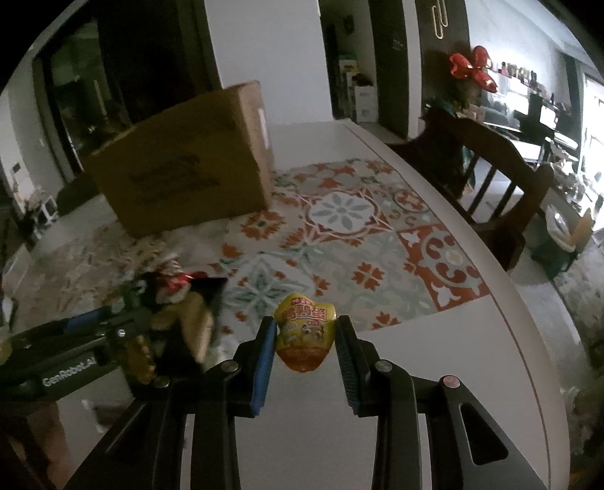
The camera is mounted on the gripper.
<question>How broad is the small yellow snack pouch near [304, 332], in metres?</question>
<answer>around 0.029 metres</answer>
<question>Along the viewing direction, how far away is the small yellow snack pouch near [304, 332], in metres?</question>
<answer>around 0.107 metres</answer>
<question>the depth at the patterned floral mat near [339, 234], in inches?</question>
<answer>around 9.0 inches</answer>
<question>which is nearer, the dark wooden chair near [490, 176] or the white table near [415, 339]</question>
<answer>the white table</answer>
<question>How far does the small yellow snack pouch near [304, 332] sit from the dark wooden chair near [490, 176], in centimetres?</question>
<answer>around 44.5 centimetres</answer>
